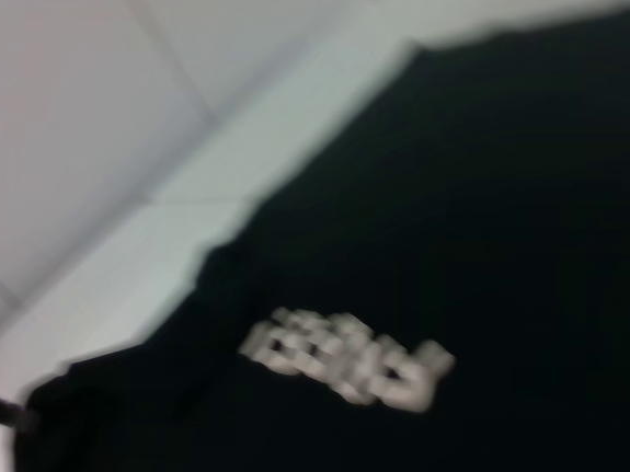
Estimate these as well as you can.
<question>Give me the depth of the shirt seen at (481,200). Reply in plain English.</question>
<answer>The depth is 21.8 inches.</answer>
<question>Which is nearest the camera out of the spot at (93,113) and the spot at (64,416)? Reply in plain English.</question>
<answer>The spot at (64,416).</answer>
<question>How far away from the viewer does the spot at (282,140) sit? Reply in plain English.</question>
<answer>The camera is 37.6 inches from the spot at (282,140).</answer>
<question>Checking: how far is the spot at (598,309) from my camera right now? Reply in plain English.</question>
<answer>The spot at (598,309) sits about 15.4 inches away.</answer>
